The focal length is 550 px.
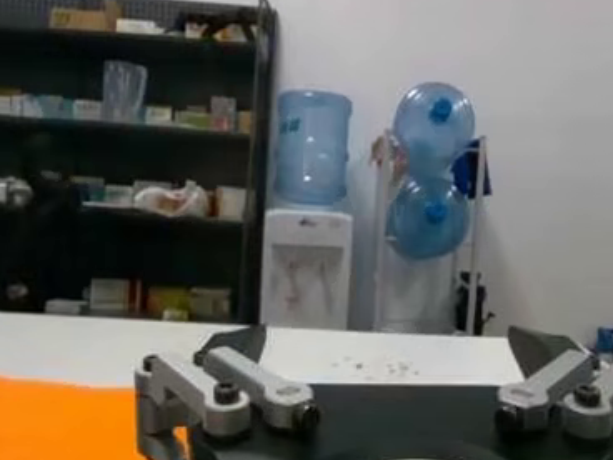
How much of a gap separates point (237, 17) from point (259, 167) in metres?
0.558

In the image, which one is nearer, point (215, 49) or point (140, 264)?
point (215, 49)

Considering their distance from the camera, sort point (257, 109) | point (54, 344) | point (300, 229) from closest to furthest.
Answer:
point (54, 344), point (300, 229), point (257, 109)

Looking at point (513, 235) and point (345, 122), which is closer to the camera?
point (345, 122)

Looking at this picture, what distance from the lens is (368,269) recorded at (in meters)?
2.149

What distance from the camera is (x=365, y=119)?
2.173 metres

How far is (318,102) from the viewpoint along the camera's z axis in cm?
188.4

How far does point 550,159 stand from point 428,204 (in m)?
0.749

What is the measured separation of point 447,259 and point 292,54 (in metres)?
1.037

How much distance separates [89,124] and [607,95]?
2028 mm

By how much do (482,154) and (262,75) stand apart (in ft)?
2.896

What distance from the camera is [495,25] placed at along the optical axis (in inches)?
83.06

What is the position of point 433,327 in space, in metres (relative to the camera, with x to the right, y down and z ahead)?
(0.527, 0.400, 2.223)

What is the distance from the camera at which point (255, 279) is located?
2089mm

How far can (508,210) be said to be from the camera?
7.148 ft

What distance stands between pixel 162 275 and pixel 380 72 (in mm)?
1174

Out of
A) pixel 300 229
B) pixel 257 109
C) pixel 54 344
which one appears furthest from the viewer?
pixel 257 109

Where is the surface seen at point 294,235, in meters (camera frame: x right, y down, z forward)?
(-0.037, 0.018, 1.842)

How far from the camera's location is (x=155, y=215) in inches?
75.66

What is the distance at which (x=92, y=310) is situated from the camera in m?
2.094

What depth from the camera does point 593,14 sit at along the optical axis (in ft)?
6.839

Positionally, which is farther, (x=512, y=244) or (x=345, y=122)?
(x=512, y=244)

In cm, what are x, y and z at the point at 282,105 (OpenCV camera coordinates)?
(-8.2, -44.3, 194.6)
